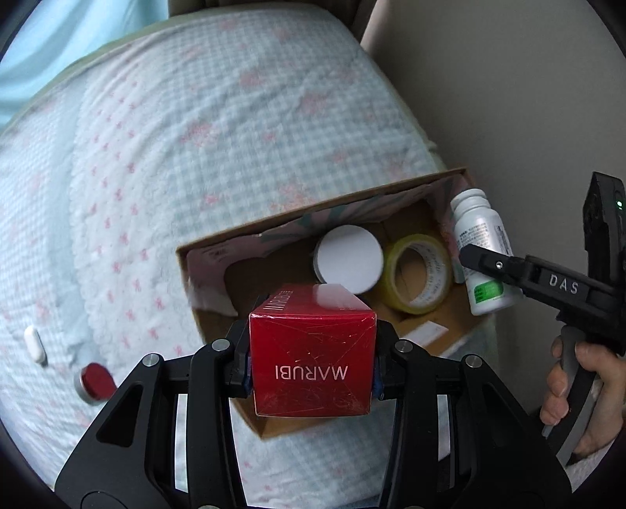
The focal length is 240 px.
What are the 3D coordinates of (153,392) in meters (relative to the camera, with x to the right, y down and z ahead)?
(-0.049, 0.046, 0.050)

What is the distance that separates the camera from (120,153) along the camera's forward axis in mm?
244

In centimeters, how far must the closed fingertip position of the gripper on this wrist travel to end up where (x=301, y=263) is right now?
14.3

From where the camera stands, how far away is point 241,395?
2.64 inches

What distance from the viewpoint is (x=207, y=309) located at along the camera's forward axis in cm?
17.2

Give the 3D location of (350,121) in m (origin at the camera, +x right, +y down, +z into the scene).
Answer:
(0.055, -0.177, 0.328)

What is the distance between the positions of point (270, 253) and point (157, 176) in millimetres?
180

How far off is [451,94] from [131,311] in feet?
2.377

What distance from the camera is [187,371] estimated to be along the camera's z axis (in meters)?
0.068

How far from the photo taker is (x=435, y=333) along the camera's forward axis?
0.718ft

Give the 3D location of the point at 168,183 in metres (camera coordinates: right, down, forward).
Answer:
(-0.182, -0.071, 0.257)

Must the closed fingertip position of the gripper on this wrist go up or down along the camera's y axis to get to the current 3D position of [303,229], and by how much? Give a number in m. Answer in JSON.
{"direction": "up", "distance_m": 0.045}

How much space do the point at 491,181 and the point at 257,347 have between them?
57.1 cm

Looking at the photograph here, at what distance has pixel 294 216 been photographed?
18.9 centimetres

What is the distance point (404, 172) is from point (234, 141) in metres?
0.244

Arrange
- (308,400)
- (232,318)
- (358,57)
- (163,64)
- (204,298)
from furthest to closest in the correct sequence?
(358,57)
(163,64)
(232,318)
(204,298)
(308,400)

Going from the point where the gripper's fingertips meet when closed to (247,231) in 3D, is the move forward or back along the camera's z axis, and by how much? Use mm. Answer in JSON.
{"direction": "forward", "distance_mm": 50}

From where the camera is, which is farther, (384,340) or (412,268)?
(412,268)

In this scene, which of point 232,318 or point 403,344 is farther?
point 232,318

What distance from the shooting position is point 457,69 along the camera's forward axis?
36.8 cm

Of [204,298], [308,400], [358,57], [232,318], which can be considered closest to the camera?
[308,400]

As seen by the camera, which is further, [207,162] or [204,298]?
[207,162]

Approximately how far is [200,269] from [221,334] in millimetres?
58

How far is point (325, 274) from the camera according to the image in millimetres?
226

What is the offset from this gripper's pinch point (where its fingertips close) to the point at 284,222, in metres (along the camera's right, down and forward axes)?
(-0.023, -0.049, 0.060)

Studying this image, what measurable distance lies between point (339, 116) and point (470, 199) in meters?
0.232

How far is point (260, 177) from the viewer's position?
0.285 m
